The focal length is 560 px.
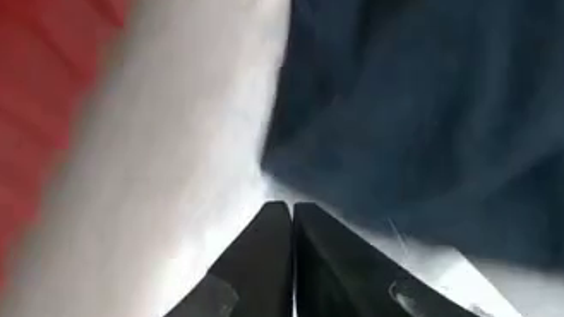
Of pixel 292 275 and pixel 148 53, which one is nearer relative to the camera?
pixel 292 275

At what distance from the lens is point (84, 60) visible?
0.250m

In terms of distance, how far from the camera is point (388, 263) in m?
0.080

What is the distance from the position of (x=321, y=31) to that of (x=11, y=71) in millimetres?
134

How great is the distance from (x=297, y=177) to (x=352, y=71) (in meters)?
0.054

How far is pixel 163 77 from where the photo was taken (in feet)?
0.886

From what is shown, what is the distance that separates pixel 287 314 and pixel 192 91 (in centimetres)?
20.6

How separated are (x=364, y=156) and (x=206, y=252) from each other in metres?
0.078

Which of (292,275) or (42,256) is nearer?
(292,275)

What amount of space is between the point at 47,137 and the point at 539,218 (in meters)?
0.208

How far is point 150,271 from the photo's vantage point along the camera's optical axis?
236 mm

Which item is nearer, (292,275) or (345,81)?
(292,275)

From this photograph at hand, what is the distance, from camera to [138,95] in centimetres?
26.8

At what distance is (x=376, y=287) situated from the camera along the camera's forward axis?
72 mm

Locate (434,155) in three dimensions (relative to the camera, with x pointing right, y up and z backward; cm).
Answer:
(6.2, 0.2, -23.2)

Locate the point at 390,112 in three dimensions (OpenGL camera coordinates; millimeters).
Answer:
(45, 20, -238)

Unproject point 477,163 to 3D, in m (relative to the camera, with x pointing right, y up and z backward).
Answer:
(0.077, -0.002, -0.228)

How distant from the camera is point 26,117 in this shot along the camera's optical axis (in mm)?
220

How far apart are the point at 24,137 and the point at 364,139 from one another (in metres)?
0.142

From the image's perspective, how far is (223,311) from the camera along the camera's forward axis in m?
0.065

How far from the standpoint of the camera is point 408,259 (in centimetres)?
22.7
